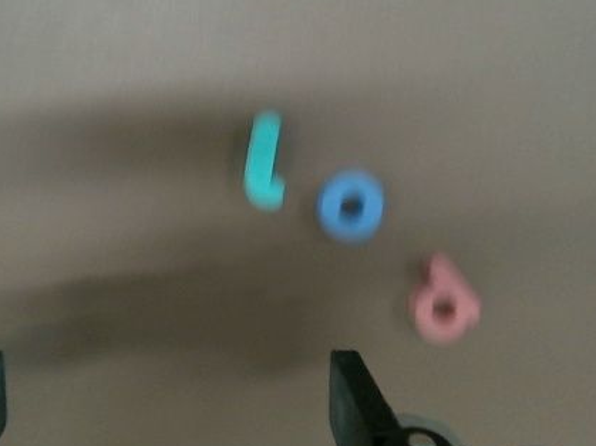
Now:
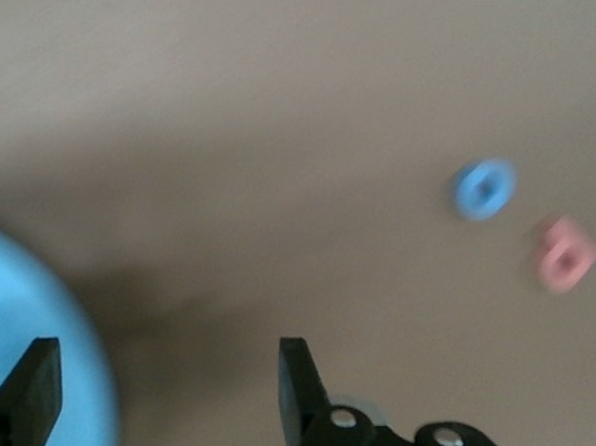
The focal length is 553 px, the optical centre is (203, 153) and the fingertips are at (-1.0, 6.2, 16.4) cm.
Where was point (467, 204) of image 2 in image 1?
[331, 221]
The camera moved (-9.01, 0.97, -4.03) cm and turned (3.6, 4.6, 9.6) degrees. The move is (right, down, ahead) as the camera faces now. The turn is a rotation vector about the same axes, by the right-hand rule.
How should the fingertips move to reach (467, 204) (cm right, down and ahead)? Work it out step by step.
Match in image 1: (331, 221)
Lens distortion: small
Corrected for the turn = (331, 221) rotated by (-3.6, -4.6, -9.6) degrees = (298, 237)
Parallax in x = 298 − 467 = -169 px
Pixels from centre = 298 − 203 = 95 px
Depth = (focal length × move right − pixels from centre × move ahead) / parallax = (553 × (-9.01) − 95 × (-4.03)) / (-169) = (-4982.53 − (-382.85)) / (-169) = -4599.68 / (-169) = 27.2 cm
Right of the camera = (x − centre x) × depth / focal length = (467 − 203) × 27.2 / 553 = 13.0 cm
Down from the camera = (y − centre y) × depth / focal length = (204 − 153) × 27.2 / 553 = 2.5 cm
From the fingertips = (right, down, depth) − fingertips = (13.0, 2.5, 27.2) − (-1.0, 6.2, 16.4) = (14.0, -3.7, 10.8) cm
Is that point where the fingertips would close? no
